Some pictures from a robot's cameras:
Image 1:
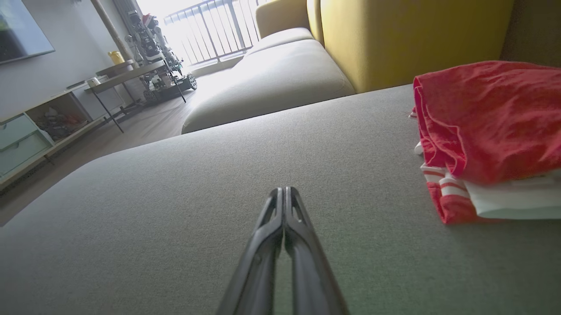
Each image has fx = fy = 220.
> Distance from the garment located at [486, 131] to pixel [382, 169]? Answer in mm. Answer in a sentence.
I get 89 millimetres.
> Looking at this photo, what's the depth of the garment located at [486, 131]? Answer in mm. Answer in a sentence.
It's about 179 millimetres away.
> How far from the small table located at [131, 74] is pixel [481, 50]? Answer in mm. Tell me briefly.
Estimated: 2567 millimetres.
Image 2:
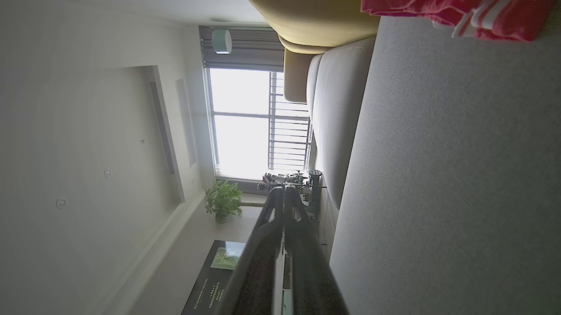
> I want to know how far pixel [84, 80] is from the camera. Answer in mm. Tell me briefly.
Roughly 1915 millimetres from the viewpoint.
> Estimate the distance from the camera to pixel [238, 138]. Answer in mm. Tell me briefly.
4468 millimetres.
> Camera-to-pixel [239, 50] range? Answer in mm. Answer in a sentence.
Its depth is about 3563 millimetres.
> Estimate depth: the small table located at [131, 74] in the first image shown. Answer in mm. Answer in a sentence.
It's roughly 2043 millimetres from the lens.
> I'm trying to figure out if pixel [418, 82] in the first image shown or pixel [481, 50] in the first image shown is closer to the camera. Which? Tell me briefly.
Pixel [418, 82] in the first image shown.
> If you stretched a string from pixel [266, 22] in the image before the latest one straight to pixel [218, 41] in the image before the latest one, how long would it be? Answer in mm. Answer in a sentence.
I'd say 1504 millimetres.
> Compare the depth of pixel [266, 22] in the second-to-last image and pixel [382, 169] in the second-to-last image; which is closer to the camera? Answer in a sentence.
Pixel [382, 169] in the second-to-last image is the nearer one.
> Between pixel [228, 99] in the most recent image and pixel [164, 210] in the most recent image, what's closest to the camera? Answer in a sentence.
Pixel [164, 210] in the most recent image is closer.
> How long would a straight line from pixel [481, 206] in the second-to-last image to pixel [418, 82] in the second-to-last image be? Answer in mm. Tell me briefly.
Just about 147 millimetres.
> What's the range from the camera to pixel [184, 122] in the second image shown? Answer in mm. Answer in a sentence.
I'd say 3566 millimetres.
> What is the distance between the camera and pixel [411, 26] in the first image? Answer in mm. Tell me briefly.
Close to 458 millimetres.
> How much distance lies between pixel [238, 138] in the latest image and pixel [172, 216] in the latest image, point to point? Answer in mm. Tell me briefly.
1958 millimetres
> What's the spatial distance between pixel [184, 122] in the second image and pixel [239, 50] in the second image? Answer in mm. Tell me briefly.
1505 millimetres or so.
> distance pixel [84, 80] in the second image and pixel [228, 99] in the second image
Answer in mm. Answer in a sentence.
The distance is about 2420 millimetres.
